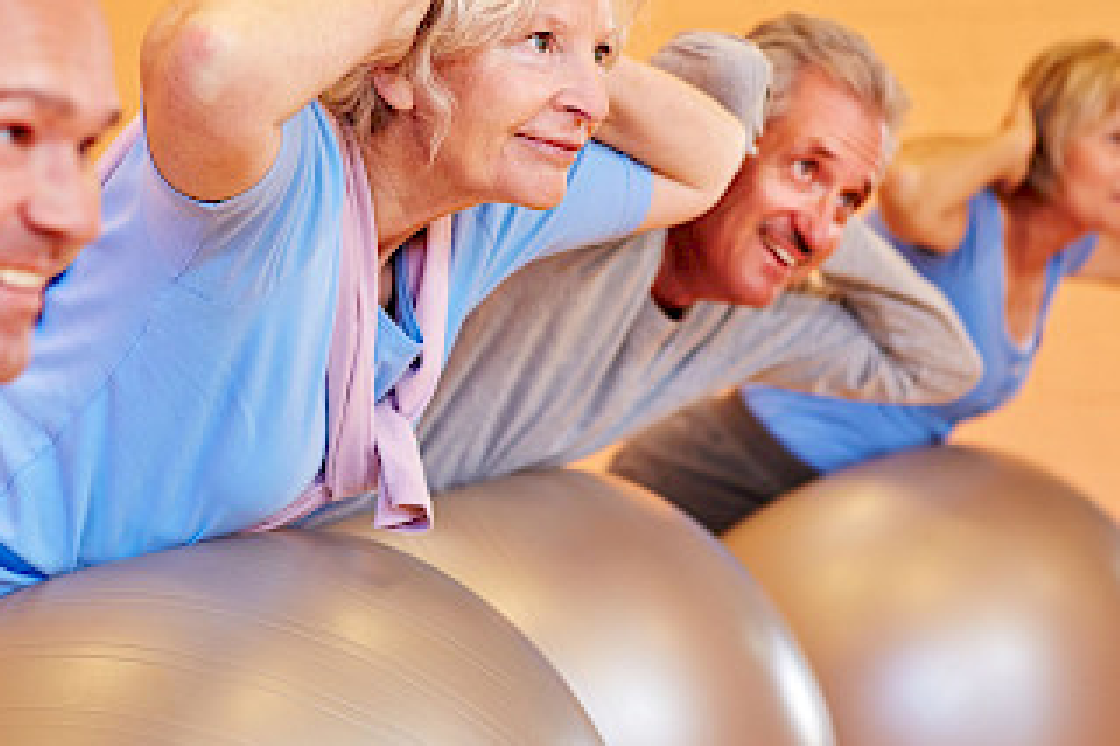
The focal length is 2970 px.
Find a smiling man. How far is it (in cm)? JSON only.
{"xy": [715, 281], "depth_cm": 260.1}
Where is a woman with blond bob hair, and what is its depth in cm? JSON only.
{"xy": [978, 257], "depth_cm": 311.0}
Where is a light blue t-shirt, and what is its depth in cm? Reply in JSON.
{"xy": [159, 383], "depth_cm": 201.2}
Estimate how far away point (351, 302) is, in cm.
204.0
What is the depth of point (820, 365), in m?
2.846
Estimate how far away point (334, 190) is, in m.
2.011
